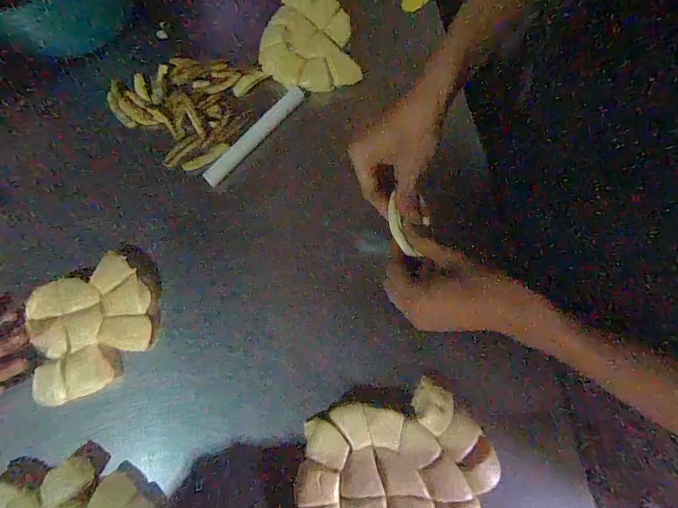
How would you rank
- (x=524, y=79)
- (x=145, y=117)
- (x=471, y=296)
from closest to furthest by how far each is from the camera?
(x=524, y=79)
(x=471, y=296)
(x=145, y=117)

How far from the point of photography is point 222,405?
0.432 meters

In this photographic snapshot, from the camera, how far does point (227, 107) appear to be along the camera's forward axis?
53.0 cm

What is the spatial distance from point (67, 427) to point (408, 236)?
0.440m

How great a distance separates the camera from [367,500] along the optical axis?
381 mm

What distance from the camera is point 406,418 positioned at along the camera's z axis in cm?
40.3

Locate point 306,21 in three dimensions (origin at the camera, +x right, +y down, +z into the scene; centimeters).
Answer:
(-4.8, -34.5, 55.0)

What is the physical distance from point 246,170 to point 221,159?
40mm

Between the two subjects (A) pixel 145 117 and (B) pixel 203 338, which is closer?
(B) pixel 203 338

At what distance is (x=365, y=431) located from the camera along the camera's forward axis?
15.82 inches

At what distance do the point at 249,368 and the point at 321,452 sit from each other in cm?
12.6

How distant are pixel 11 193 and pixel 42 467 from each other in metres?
0.337

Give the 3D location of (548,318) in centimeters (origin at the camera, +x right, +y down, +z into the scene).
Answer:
(17.5, 5.4, 30.9)

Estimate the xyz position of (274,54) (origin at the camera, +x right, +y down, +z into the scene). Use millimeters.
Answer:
(-94, -288, 535)

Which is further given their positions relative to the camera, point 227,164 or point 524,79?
point 227,164

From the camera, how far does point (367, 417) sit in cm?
40.7

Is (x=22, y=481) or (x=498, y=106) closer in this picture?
(x=498, y=106)

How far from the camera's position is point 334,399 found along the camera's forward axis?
0.422m

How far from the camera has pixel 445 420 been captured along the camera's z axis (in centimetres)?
39.9

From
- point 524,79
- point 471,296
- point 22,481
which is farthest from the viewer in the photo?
point 22,481

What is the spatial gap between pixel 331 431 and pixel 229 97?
0.463m

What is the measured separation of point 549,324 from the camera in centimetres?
31.0

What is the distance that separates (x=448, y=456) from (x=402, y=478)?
0.053 meters
